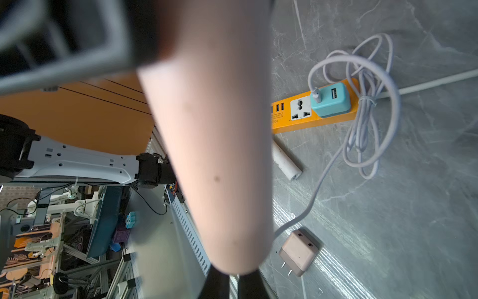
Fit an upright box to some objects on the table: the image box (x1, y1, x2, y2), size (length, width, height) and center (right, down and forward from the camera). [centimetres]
1. pink plug adapter: [279, 230, 319, 277]; [6.1, 3.9, 2.9]; [9.4, 15.3, 27.1] cm
2. white cylinder: [272, 140, 302, 180]; [7.4, 2.3, 2.1]; [8.4, 1.9, 31.3] cm

